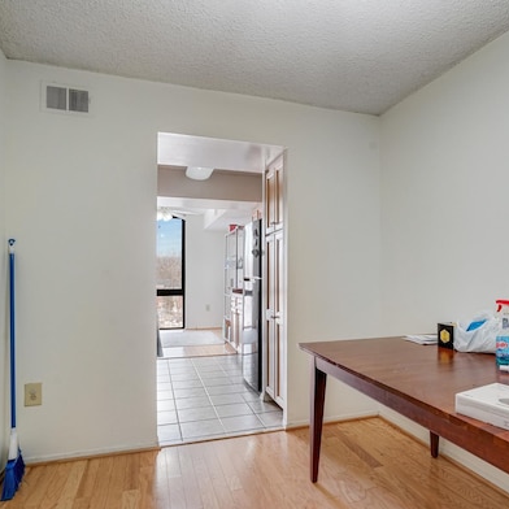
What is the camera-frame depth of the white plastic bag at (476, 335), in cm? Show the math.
Edge pixels: (453, 332), (497, 332)
True span parallel to the image plane ≈ 20.6 cm
Span in the image = 497 − 453 = 44 px
Focal length ≈ 390 px
Distance from the camera = focal length × true span ÷ span in the image = 390 × 20.6 ÷ 44 = 182.6 cm
